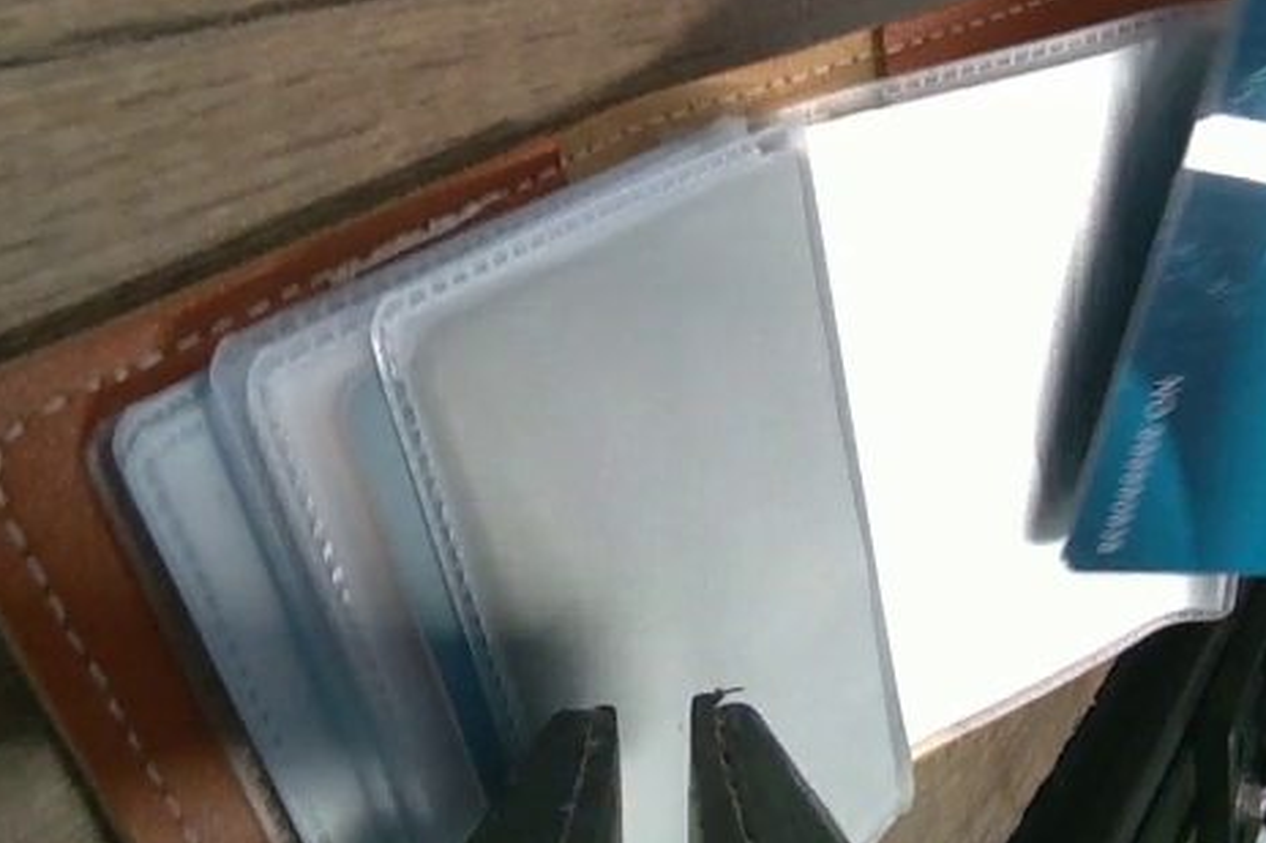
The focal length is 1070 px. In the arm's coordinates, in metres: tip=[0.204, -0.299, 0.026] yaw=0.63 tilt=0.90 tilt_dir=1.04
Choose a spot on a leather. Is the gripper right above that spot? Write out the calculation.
Leather: pixel (4, 440)
Spot straight below the gripper: (606, 750)
Offset right in the image ≈ -0.045 m
Offset up in the image ≈ 0.034 m
Image right, in the arm's axes = (cos(yaw), sin(yaw)) = (cos(0.63), sin(0.63)) = (0.808, 0.589)
Image up, in the arm's axes = (-sin(yaw), cos(yaw)) = (-0.589, 0.808)
Move = offset right × image right + offset up × image up = -0.045 × (0.808, 0.589) + 0.034 × (-0.589, 0.808) = (-0.056, 0.001) m
New position = tip + move = (0.204, -0.299) + (-0.056, 0.001) = (0.148, -0.298) m
Distance to move = √((-0.056)² + 0.001²) = 0.056 m
Lined up (within 0.02 m)? 0.056 ≥ 0.02, so no
